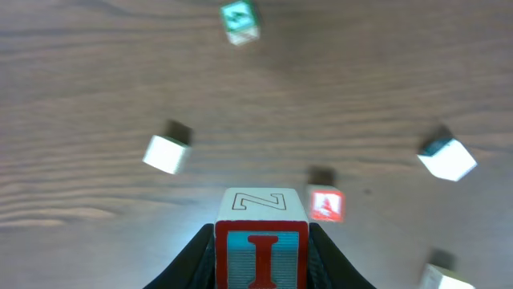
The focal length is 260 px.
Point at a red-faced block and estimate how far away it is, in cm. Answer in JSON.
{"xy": [260, 234], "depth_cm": 8.2}
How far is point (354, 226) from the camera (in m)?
0.29
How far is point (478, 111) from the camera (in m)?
0.29
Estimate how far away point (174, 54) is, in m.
0.29
